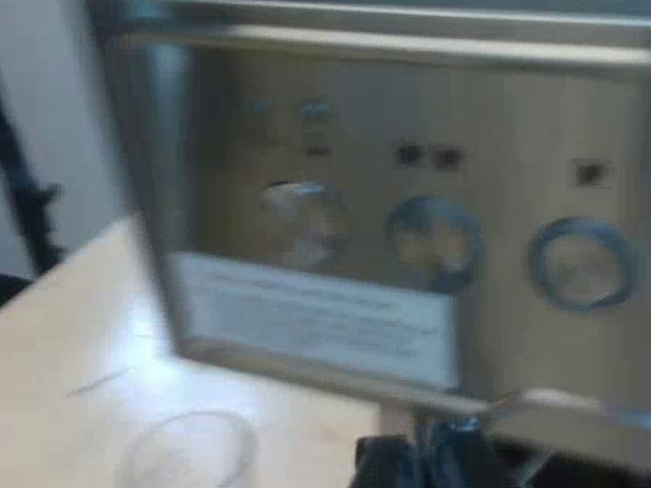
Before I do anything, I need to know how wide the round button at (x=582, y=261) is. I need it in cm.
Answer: 1.9
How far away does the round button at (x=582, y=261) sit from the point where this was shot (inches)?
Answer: 6.4
